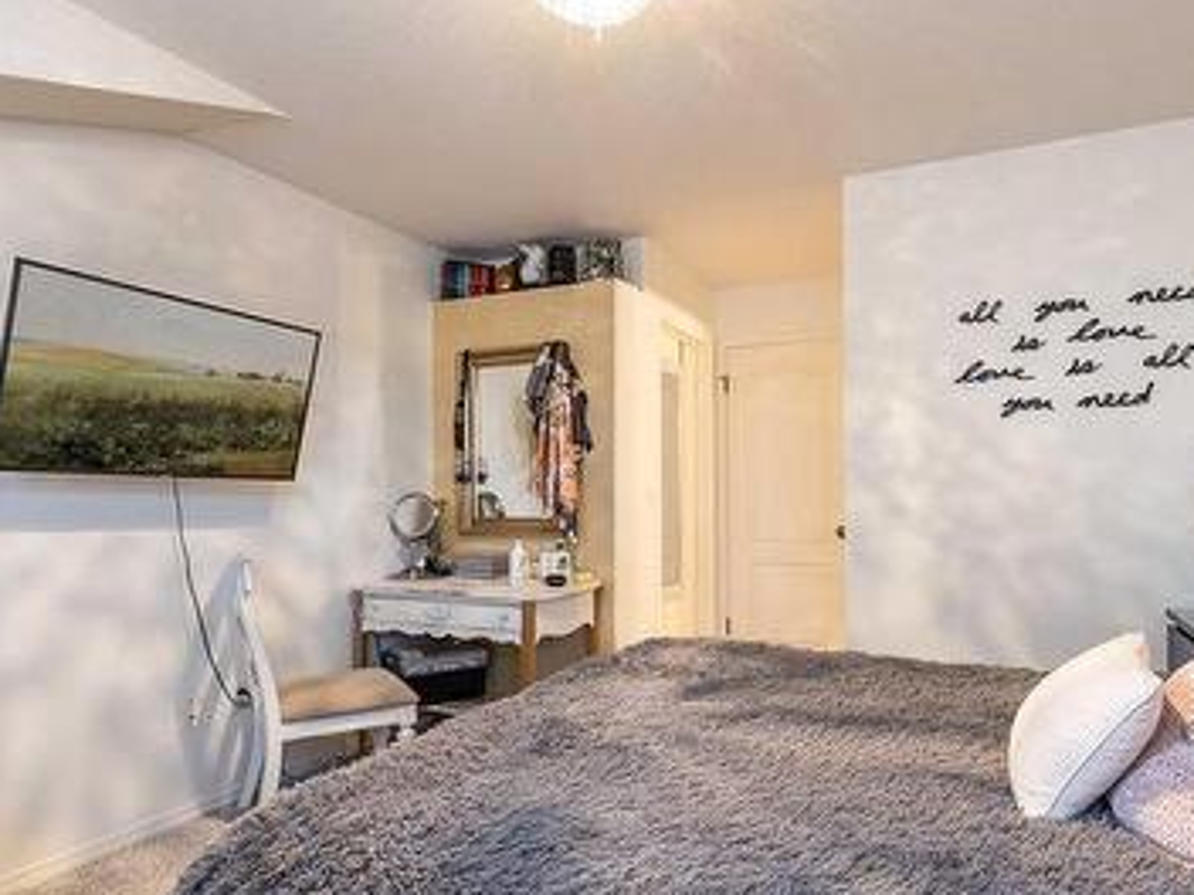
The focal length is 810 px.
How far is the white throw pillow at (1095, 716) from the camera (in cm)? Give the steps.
Edges: (1151, 655), (1012, 796)
Actual span ≈ 25.3 cm
Span in the image = √((1151 − 1012)² + (796 − 655)²) = 198 px
Depth = focal length × actual span ÷ span in the image = 810 × 25.3 ÷ 198 = 103.5 cm
